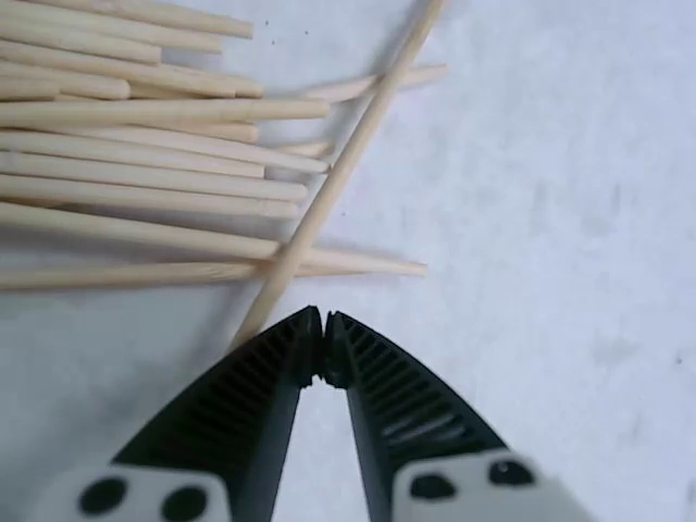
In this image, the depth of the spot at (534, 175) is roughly 18.1 cm.
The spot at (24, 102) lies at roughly 12.9 cm from the camera.
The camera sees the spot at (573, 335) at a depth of 17.9 cm.
